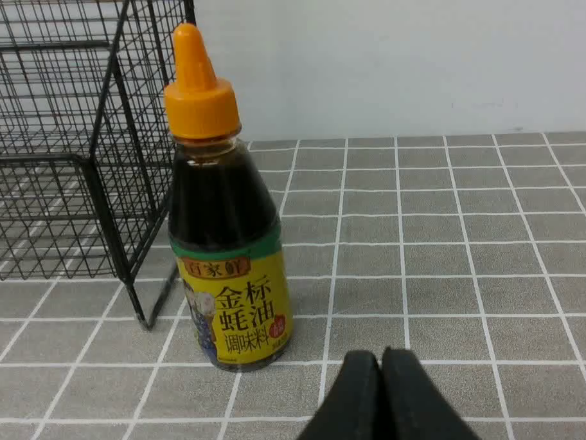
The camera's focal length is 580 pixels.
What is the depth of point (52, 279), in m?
0.411
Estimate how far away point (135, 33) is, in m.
0.498
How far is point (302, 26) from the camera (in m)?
0.519
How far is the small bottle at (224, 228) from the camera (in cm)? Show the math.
True size ≈ 17.6 cm
Endpoints: (173, 38), (261, 367)
Size in the image = √((261 − 173)² + (367 − 38)²) = 341 px
Depth = focal length × true size ÷ size in the image = 580 × 17.6 ÷ 341 = 29.9 cm
